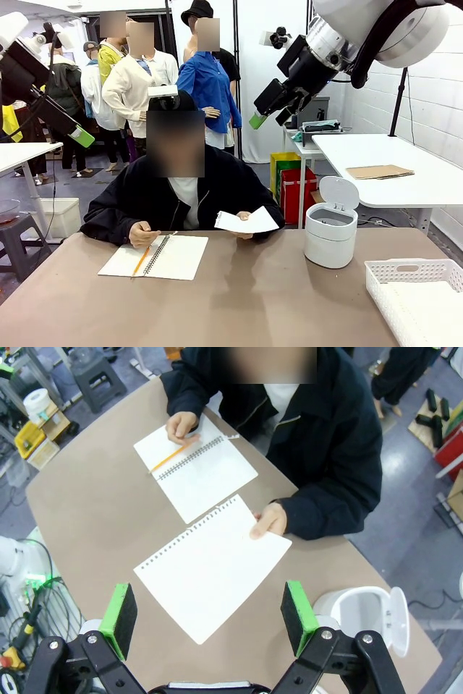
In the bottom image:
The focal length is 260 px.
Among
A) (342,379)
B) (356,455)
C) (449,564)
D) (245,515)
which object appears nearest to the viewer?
(342,379)

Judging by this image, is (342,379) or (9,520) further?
(9,520)

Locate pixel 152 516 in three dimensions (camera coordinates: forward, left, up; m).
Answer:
(0.632, 0.202, 0.024)

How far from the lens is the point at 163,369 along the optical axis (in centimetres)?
188.4

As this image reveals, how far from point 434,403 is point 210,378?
217.4cm

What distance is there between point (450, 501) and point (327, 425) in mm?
1504

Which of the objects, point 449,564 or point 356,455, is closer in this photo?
point 356,455

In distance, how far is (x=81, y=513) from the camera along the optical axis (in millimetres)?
659

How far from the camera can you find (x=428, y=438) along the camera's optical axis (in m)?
1.579

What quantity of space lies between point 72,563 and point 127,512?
214 mm

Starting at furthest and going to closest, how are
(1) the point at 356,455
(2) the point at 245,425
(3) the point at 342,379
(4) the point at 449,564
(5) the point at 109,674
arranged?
(4) the point at 449,564
(2) the point at 245,425
(1) the point at 356,455
(3) the point at 342,379
(5) the point at 109,674

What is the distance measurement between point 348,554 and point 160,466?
1.716 ft

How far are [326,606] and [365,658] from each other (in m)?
0.429

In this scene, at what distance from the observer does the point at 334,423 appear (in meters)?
0.475

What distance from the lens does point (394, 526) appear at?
1.422 m

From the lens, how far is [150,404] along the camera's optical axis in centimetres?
75.7

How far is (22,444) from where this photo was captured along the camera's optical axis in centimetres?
150.5

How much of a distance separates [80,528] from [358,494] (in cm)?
71.3

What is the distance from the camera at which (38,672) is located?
64 mm

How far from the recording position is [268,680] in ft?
1.597

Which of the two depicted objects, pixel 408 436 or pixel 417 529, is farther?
pixel 408 436

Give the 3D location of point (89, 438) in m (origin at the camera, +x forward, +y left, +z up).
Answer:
(0.738, 0.472, 0.285)

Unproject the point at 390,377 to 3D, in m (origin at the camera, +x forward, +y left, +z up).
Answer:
(1.336, -1.049, 0.990)
